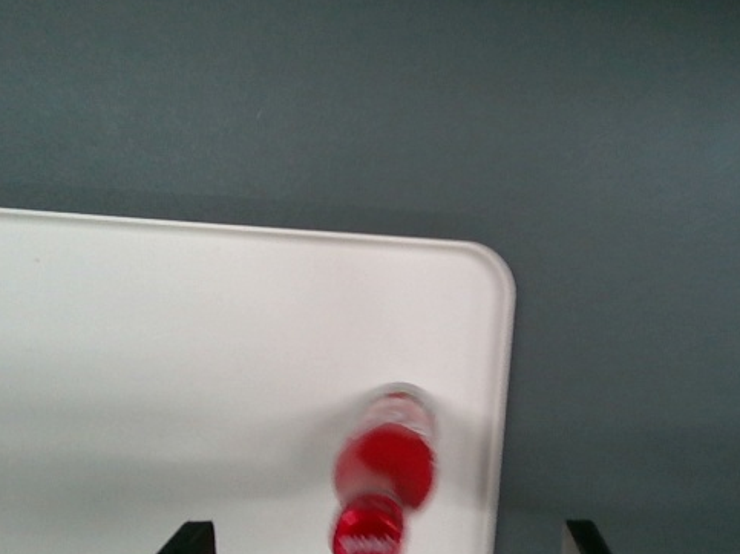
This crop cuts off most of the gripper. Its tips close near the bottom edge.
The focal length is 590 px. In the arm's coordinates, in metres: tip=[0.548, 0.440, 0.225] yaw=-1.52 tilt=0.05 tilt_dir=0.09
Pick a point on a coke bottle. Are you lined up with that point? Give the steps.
Coke bottle: pixel (383, 473)
Where the gripper would land: (409, 379)
Offset right in the image ≈ -0.008 m
Offset up in the image ≈ -0.017 m
Image right, in the arm's axes = (cos(yaw), sin(yaw)) = (cos(-1.52), sin(-1.52)) = (0.051, -0.999)
Image up, in the arm's axes = (-sin(yaw), cos(yaw)) = (0.999, 0.051)
Move = offset right · image right + offset up · image up = -0.008 · (0.051, -0.999) + (-0.017) · (0.999, 0.051) = (-0.017, 0.007) m
Target = tip + move = (0.548, 0.440) + (-0.017, 0.007) = (0.531, 0.447) m
Length of the move = √((-0.017)² + 0.007²) = 0.018 m
Lined up (within 0.02 m)? 0.018 < 0.02, so yes
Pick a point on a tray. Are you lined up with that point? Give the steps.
Tray: pixel (152, 375)
Where the gripper would land: (409, 379)
Offset right in the image ≈ -0.174 m
Offset up in the image ≈ 0.005 m
Image right, in the arm's axes = (cos(yaw), sin(yaw)) = (cos(-1.52), sin(-1.52)) = (0.051, -0.999)
Image up, in the arm's axes = (-sin(yaw), cos(yaw)) = (0.999, 0.051)
Move = offset right · image right + offset up · image up = -0.174 · (0.051, -0.999) + 0.005 · (0.999, 0.051) = (-0.004, 0.174) m
Target = tip + move = (0.548, 0.440) + (-0.004, 0.174) = (0.544, 0.614) m
Length of the move = √((-0.004)² + 0.174²) = 0.174 m
Lined up (within 0.02 m)? 0.174 ≥ 0.02, so no
